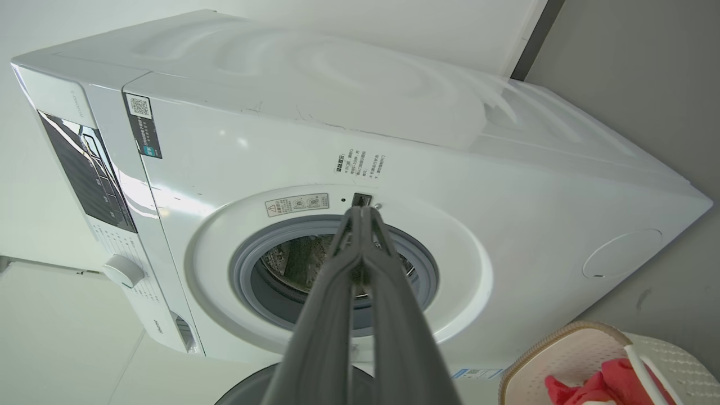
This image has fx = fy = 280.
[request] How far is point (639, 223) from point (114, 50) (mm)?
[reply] about 678 millimeters
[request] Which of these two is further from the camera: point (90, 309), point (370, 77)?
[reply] point (90, 309)
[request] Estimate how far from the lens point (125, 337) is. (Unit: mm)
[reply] about 1083 millimeters
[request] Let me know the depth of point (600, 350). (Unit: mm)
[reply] about 406 millimeters
